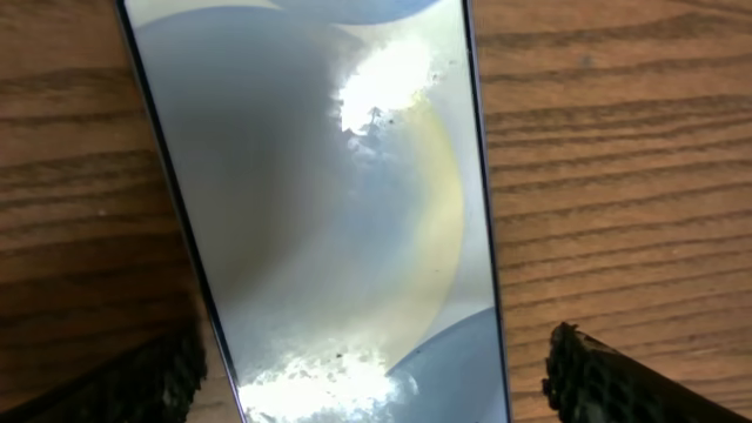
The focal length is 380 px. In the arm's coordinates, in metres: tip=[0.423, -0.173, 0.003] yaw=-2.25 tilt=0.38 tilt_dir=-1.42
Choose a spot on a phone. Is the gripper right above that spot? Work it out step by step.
Phone: pixel (341, 212)
Going straight down, the gripper lands at: (361, 323)
Gap right in the image ≈ -0.005 m
Gap up in the image ≈ 0.032 m
Image right, in the arm's axes = (cos(yaw), sin(yaw)) = (cos(-2.25), sin(-2.25)) = (-0.628, -0.778)
Image up, in the arm's axes = (-sin(yaw), cos(yaw)) = (0.778, -0.628)
Move = gap right · image right + gap up · image up = -0.005 · (-0.628, -0.778) + 0.032 · (0.778, -0.628) = (0.028, -0.016) m
Goal = tip + move = (0.423, -0.173) + (0.028, -0.016) = (0.451, -0.189) m
Length of the move = √(0.028² + (-0.016)²) = 0.032 m
Lined up (within 0.02 m)? 0.032 ≥ 0.02, so no
